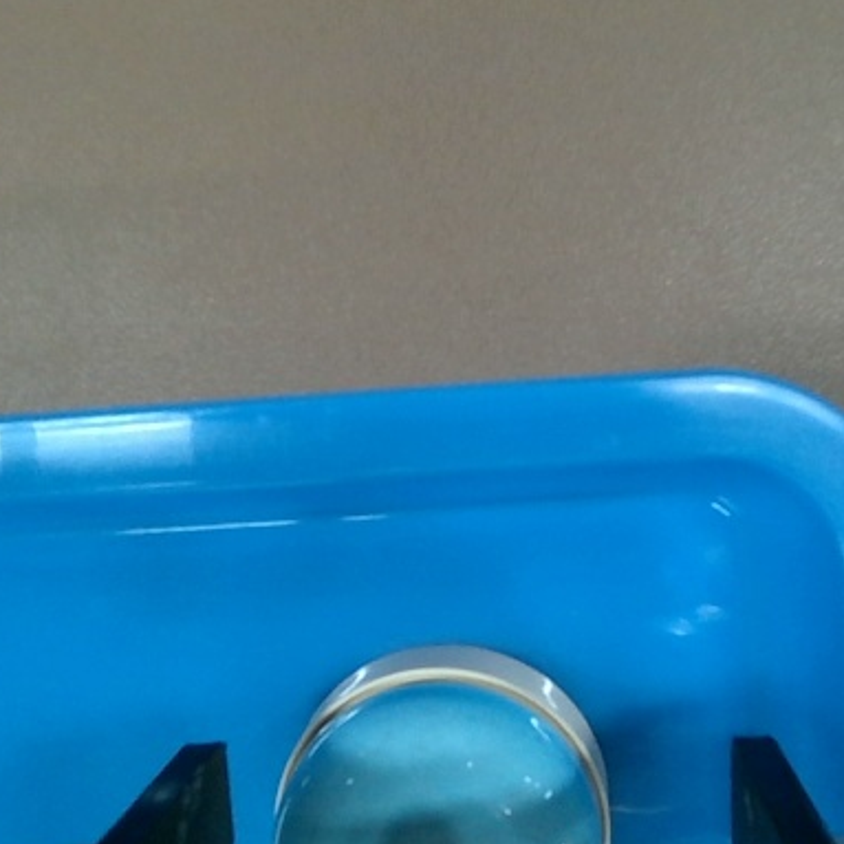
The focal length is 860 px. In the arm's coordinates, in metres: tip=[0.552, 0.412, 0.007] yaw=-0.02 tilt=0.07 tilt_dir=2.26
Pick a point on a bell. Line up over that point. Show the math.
Bell: pixel (446, 807)
Spot straight below the gripper: (480, 754)
Error right in the picture ≈ -0.003 m
Error up in the picture ≈ 0.003 m
Picture right, in the arm's axes = (cos(yaw), sin(yaw)) = (cos(-0.02), sin(-0.02)) = (1.000, -0.020)
Picture up, in the arm's axes = (-sin(yaw), cos(yaw)) = (0.020, 1.000)
Move = error right × picture right + error up × picture up = -0.003 × (1.000, -0.020) + 0.003 × (0.020, 1.000) = (-0.003, 0.003) m
New position = tip + move = (0.552, 0.412) + (-0.003, 0.003) = (0.549, 0.415) m
Length of the move = √((-0.003)² + 0.003²) = 0.004 m
Lined up already (within 0.02 m)? 0.004 < 0.02, so yes
